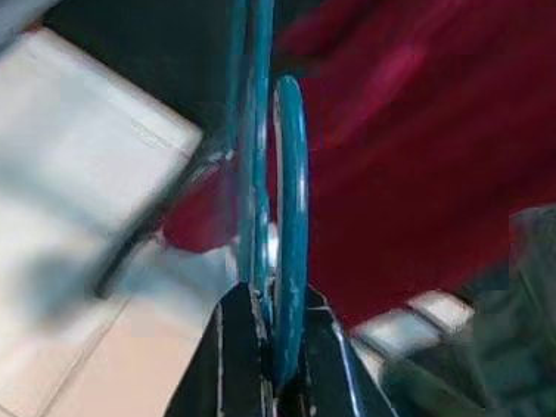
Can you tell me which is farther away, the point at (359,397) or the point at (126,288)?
the point at (126,288)
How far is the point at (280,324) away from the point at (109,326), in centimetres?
approximately 83.9 centimetres
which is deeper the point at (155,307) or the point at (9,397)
the point at (155,307)
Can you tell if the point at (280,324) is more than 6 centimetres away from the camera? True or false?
true
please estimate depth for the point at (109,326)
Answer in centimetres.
approximately 86.7 centimetres
